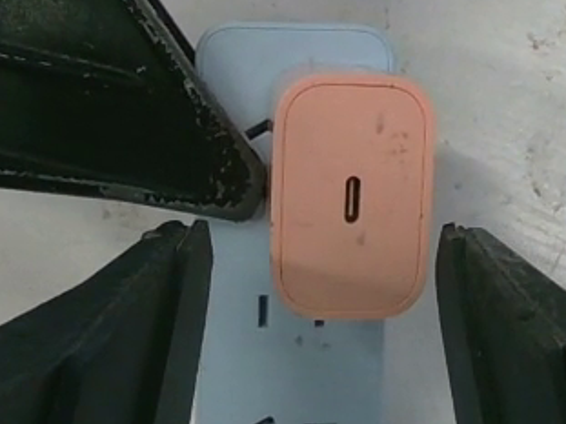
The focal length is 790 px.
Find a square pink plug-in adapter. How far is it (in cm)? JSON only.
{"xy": [355, 117], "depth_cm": 13.3}
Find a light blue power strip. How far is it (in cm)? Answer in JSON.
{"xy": [292, 375], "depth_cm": 18.2}
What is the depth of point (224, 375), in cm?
18.0
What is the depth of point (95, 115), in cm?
15.9
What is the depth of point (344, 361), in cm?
18.2
